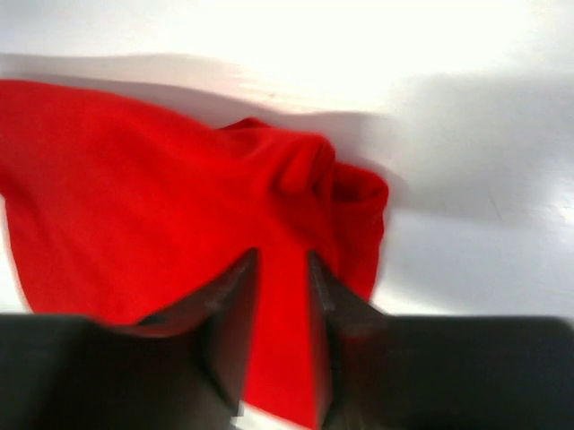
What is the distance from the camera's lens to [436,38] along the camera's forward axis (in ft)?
0.388

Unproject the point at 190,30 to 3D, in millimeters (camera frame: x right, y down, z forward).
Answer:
(-46, -80, 153)

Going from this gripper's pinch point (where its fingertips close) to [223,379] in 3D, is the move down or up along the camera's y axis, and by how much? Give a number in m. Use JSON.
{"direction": "down", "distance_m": 0.028}

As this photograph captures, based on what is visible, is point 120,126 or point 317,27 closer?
point 317,27

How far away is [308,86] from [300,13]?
0.027 meters

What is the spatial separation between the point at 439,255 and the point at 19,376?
15.6 centimetres

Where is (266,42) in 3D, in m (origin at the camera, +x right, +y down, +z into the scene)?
(-0.012, -0.069, 0.142)

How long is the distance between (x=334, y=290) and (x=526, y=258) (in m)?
0.095

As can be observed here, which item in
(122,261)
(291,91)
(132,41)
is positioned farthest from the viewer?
(122,261)

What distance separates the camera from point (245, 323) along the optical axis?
14.0 cm

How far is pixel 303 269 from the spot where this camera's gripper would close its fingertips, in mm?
25

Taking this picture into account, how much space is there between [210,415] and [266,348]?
0.413 ft

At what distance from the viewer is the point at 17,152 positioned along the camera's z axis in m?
0.207

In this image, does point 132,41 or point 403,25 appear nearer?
point 403,25

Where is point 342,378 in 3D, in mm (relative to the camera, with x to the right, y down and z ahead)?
(9, 30, 64)

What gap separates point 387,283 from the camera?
17.9 cm

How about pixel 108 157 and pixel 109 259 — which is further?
pixel 109 259

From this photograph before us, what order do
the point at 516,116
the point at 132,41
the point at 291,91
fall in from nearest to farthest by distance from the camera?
the point at 516,116
the point at 291,91
the point at 132,41

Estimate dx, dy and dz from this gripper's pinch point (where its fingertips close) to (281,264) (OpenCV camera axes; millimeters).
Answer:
(-1, 7, 26)

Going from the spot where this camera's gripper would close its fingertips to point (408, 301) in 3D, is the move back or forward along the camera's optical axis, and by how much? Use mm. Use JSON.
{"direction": "forward", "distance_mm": 30}

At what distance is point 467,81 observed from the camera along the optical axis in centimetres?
12.1

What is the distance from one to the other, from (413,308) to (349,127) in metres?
0.099

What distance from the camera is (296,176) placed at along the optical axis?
5.48 inches

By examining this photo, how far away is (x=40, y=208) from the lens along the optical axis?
0.230 m

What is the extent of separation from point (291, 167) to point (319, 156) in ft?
0.039

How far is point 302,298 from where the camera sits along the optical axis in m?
0.179

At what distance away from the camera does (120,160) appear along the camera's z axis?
7.06 inches
